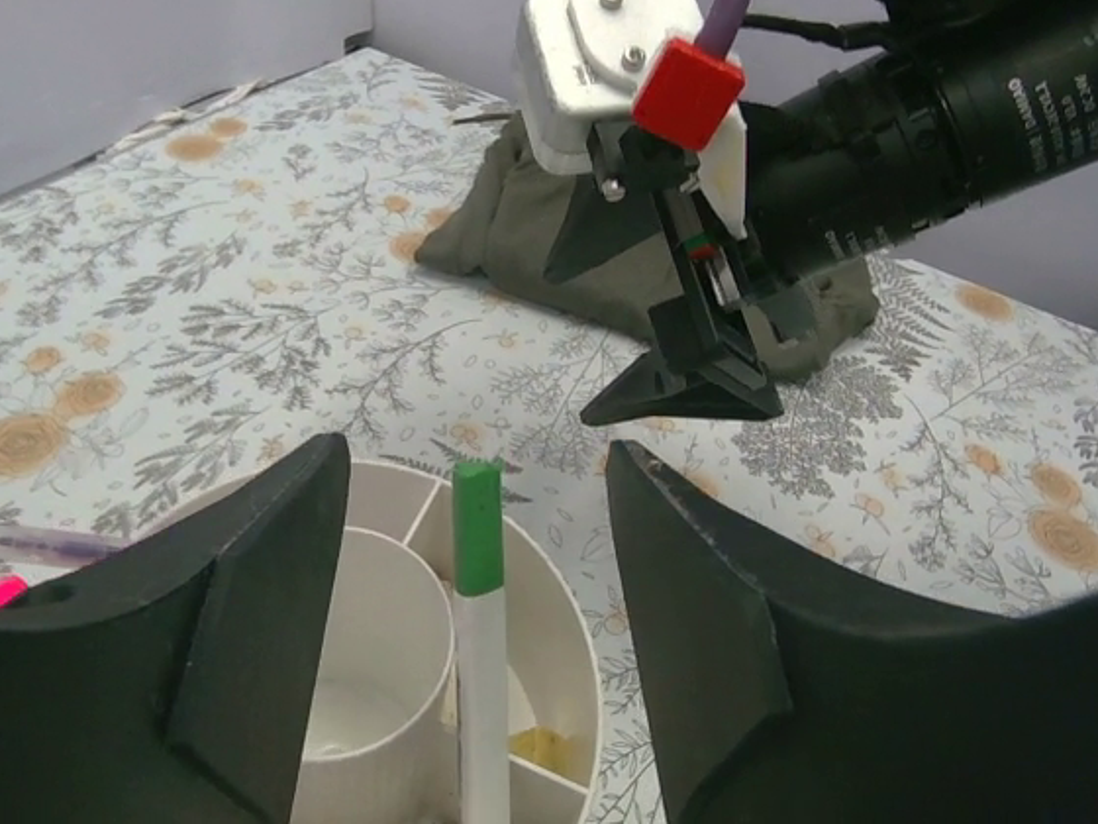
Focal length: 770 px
The estimate for the length of the green cap at (479,479) is 3 centimeters.
From where the picture was taken, the green cap at (479,479) is about 18 centimeters away.
The green cap at (479,479) is roughly 1 centimeter across.
